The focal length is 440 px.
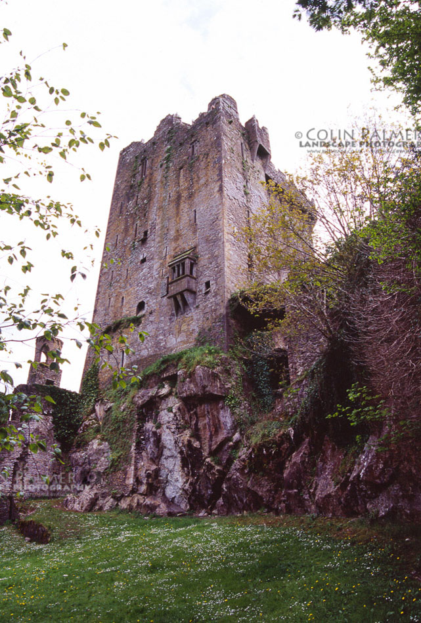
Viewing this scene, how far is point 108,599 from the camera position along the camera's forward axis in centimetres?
857

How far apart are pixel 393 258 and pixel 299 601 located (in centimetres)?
702

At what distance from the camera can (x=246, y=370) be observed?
19.1m

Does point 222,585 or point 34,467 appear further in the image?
point 34,467

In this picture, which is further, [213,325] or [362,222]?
[213,325]

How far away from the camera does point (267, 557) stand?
31.2 ft

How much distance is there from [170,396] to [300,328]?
282 inches

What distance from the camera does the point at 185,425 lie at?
18.1 m

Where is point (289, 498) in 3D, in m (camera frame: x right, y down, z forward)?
(2.35, 5.55, 13.02)

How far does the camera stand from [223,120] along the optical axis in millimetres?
26625

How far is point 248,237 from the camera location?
16.8m

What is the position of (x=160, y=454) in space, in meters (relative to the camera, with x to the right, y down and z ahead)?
(-2.11, 6.05, 18.56)

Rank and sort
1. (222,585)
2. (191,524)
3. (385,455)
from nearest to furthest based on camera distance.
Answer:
(222,585) < (385,455) < (191,524)

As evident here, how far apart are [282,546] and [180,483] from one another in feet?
25.5

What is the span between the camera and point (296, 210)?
49.3ft

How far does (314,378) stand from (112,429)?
40.1 ft

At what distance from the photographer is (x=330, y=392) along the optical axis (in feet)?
41.3

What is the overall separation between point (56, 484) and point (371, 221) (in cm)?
2024

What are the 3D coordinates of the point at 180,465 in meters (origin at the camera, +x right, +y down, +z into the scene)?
(-1.20, 6.12, 17.48)

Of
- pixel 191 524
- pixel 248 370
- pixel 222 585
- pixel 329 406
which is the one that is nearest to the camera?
pixel 222 585

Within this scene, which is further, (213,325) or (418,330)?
(213,325)

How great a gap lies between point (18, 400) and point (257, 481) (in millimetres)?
10639

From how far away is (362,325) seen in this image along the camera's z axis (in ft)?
37.0
